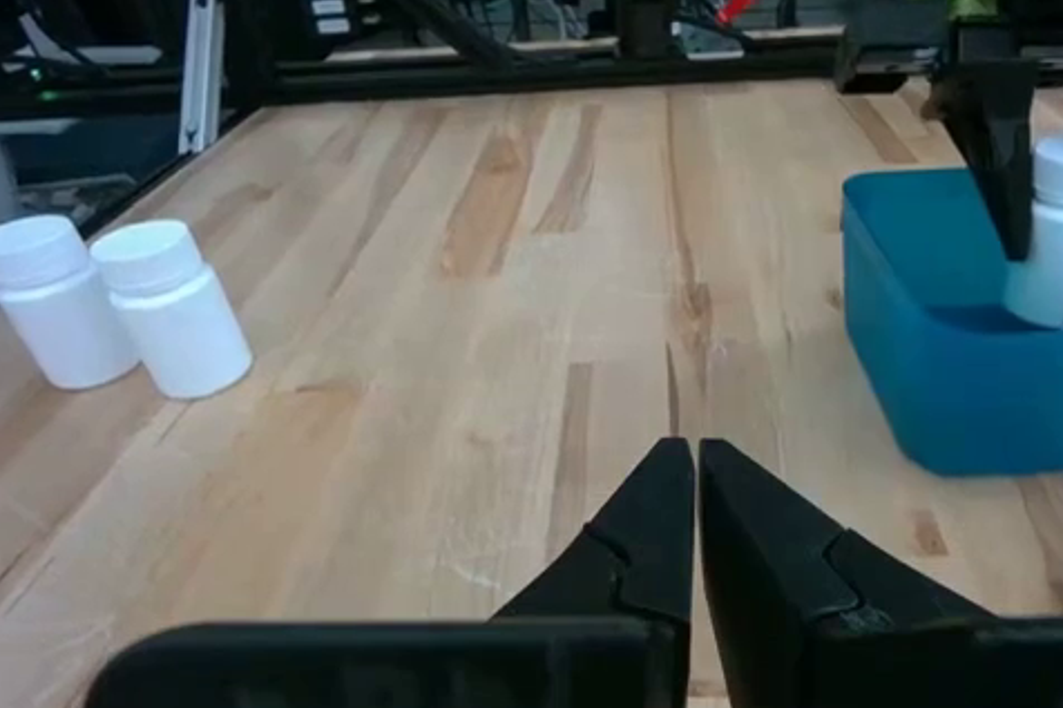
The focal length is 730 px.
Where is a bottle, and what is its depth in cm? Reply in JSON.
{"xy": [30, 253], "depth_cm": 29.4}
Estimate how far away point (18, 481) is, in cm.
28.4
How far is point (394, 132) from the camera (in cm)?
59.8
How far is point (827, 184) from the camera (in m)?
0.473
